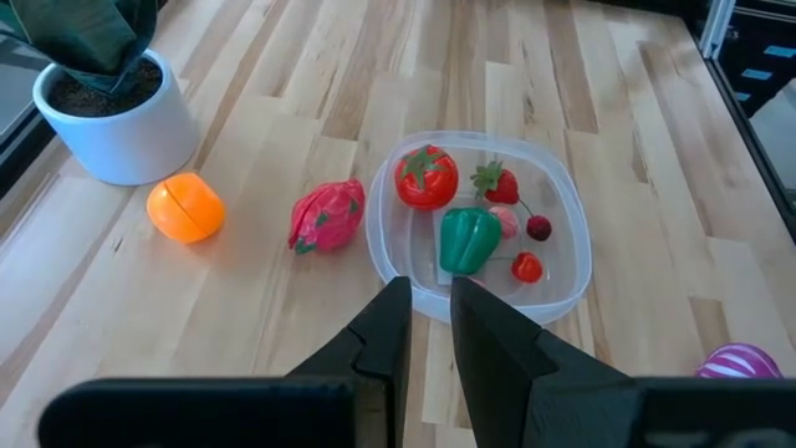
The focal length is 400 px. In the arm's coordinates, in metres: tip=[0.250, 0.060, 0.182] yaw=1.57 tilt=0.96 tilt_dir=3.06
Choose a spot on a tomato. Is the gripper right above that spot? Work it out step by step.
Tomato: at (427, 173)
Where the gripper would land: (387, 423)
Gap right in the image ≈ 0.026 m
Gap up in the image ≈ 0.179 m
Image right, in the arm's axes = (cos(yaw), sin(yaw)) = (cos(1.57), sin(1.57)) = (0.001, 1.000)
Image up, in the arm's axes = (-sin(yaw), cos(yaw)) = (-1.000, 0.001)
Move = gap right × image right + gap up × image up = 0.026 × (0.001, 1.000) + 0.179 × (-1.000, 0.001) = (-0.179, 0.026) m
Goal = tip + move = (0.250, 0.060) + (-0.179, 0.026) = (0.071, 0.086) m
Distance to move = √((-0.179)² + 0.026²) = 0.181 m
Lined up (within 0.02 m)? 0.181 ≥ 0.02, so no
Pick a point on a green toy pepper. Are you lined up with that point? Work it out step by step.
Green toy pepper: at (470, 224)
Where the gripper would land: (387, 423)
Gap right in the image ≈ 0.059 m
Gap up in the image ≈ 0.132 m
Image right, in the arm's axes = (cos(yaw), sin(yaw)) = (cos(1.57), sin(1.57)) = (0.001, 1.000)
Image up, in the arm's axes = (-sin(yaw), cos(yaw)) = (-1.000, 0.001)
Move = gap right × image right + gap up × image up = 0.059 × (0.001, 1.000) + 0.132 × (-1.000, 0.001) = (-0.132, 0.059) m
Goal = tip + move = (0.250, 0.060) + (-0.132, 0.059) = (0.118, 0.119) m
Distance to move = √((-0.132)² + 0.059²) = 0.145 m
Lined up (within 0.02 m)? 0.145 ≥ 0.02, so no
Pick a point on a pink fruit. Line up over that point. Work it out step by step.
Pink fruit: at (330, 210)
Where the gripper would land: (387, 423)
Gap right in the image ≈ -0.049 m
Gap up in the image ≈ 0.143 m
Image right, in the arm's axes = (cos(yaw), sin(yaw)) = (cos(1.57), sin(1.57)) = (0.001, 1.000)
Image up, in the arm's axes = (-sin(yaw), cos(yaw)) = (-1.000, 0.001)
Move = gap right × image right + gap up × image up = -0.049 × (0.001, 1.000) + 0.143 × (-1.000, 0.001) = (-0.143, -0.049) m
Goal = tip + move = (0.250, 0.060) + (-0.143, -0.049) = (0.107, 0.011) m
Distance to move = √((-0.143)² + (-0.049)²) = 0.151 m
Lined up already (within 0.02 m)? 0.151 ≥ 0.02, so no
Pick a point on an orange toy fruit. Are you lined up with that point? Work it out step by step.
Orange toy fruit: at (183, 203)
Where the gripper would land: (387, 423)
Gap right in the image ≈ -0.158 m
Gap up in the image ≈ 0.140 m
Image right, in the arm's axes = (cos(yaw), sin(yaw)) = (cos(1.57), sin(1.57)) = (0.001, 1.000)
Image up, in the arm's axes = (-sin(yaw), cos(yaw)) = (-1.000, 0.001)
Move = gap right × image right + gap up × image up = -0.158 × (0.001, 1.000) + 0.140 × (-1.000, 0.001) = (-0.140, -0.158) m
Goal = tip + move = (0.250, 0.060) + (-0.140, -0.158) = (0.110, -0.098) m
Distance to move = √((-0.140)² + (-0.158)²) = 0.211 m
Lined up (within 0.02 m)? 0.211 ≥ 0.02, so no
